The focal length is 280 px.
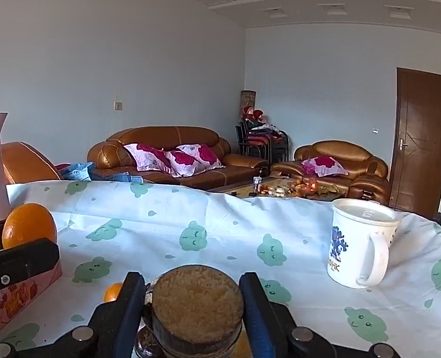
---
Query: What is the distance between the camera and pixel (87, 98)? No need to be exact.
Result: 2.6 metres.
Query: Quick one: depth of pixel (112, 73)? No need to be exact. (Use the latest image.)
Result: 2.8 metres.
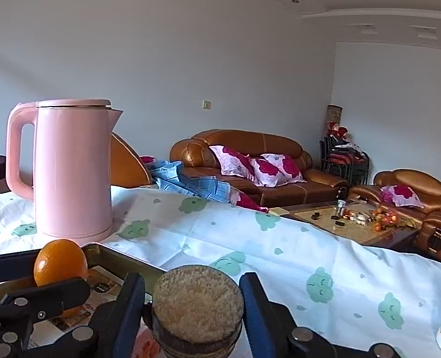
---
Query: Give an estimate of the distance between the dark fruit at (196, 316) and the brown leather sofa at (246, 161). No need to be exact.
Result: 2.7 metres.
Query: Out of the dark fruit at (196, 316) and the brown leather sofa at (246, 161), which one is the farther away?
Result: The brown leather sofa.
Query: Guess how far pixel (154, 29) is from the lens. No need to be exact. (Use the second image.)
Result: 2.5 metres.
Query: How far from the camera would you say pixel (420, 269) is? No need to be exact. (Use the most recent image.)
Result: 0.4 metres.
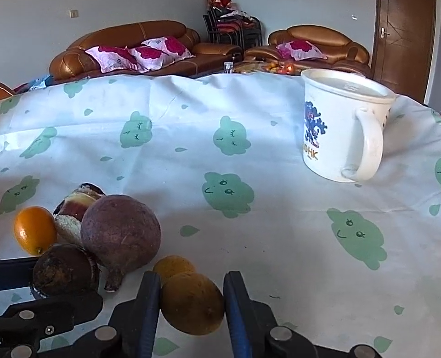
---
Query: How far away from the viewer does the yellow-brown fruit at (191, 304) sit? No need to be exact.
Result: 0.1 metres.
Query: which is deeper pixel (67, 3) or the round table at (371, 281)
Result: Pixel (67, 3).
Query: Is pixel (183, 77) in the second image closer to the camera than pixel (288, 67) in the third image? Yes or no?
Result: No.
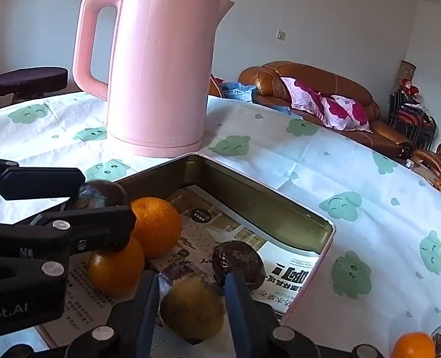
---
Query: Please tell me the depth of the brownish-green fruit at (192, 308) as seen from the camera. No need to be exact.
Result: 0.1 metres.
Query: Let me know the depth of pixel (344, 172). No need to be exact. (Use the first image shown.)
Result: 3.3 metres.
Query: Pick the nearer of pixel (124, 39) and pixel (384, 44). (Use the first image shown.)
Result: Pixel (124, 39).
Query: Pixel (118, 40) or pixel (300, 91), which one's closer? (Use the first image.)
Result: Pixel (118, 40).
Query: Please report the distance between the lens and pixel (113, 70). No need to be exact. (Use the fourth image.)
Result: 0.3 metres.
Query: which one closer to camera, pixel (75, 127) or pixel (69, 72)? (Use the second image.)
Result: Pixel (75, 127).
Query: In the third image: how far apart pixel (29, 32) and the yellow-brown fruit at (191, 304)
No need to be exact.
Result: 2.9 metres.
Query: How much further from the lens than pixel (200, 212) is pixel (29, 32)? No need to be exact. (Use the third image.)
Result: 1.7 metres.
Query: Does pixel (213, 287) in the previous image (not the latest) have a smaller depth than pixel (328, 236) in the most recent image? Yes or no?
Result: Yes.
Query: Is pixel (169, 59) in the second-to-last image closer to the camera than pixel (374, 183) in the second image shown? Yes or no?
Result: Yes.
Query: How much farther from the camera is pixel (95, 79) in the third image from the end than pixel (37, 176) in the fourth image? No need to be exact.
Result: 2.1 metres.
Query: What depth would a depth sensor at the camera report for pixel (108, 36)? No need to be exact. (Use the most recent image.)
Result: 1.8 metres.
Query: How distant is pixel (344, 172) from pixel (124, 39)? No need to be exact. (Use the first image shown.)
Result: 3.0 metres.
